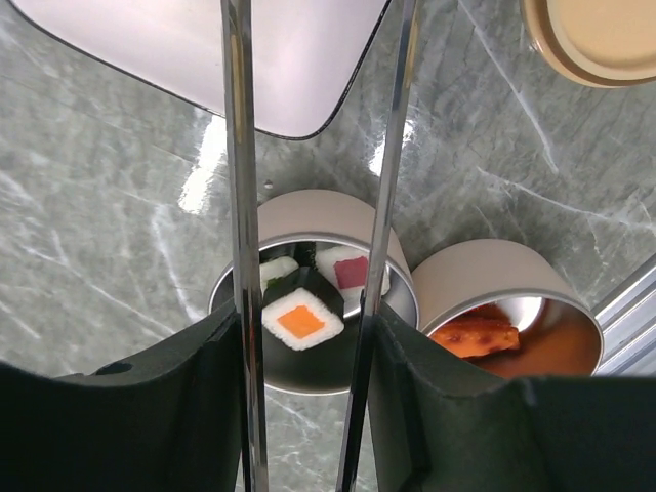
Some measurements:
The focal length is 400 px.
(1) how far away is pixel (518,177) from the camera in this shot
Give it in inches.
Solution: 9.6
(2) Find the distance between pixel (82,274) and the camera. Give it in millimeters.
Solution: 279
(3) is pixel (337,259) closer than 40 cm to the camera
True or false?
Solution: true
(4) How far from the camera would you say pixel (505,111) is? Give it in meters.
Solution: 0.221
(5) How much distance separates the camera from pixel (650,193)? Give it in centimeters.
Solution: 24.8
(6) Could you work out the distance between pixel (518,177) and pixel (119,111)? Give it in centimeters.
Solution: 23.5
